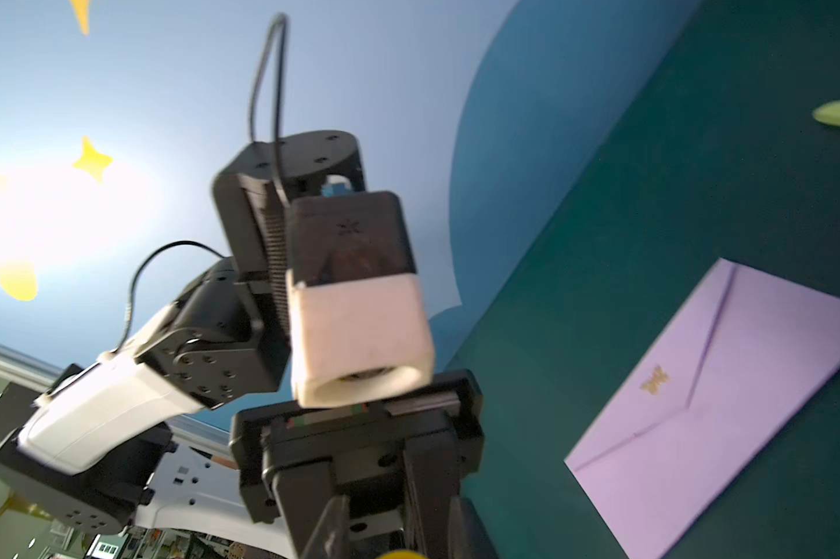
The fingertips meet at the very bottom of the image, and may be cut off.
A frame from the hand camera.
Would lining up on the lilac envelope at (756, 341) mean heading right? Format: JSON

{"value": true}

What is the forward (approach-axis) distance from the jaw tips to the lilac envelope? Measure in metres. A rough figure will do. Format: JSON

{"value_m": 0.18}

